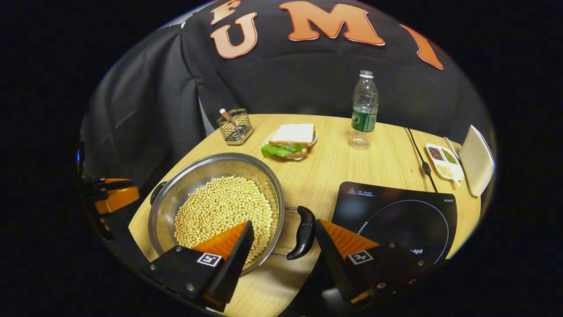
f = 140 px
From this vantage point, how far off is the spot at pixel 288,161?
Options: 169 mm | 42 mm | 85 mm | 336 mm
336 mm
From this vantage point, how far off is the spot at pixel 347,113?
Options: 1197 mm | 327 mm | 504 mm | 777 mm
504 mm
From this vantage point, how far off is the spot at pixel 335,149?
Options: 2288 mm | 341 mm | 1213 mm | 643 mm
341 mm
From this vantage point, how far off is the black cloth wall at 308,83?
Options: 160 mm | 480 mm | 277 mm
480 mm
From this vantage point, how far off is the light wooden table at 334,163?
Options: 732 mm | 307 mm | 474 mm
307 mm
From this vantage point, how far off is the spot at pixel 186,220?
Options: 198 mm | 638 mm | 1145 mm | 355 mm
198 mm
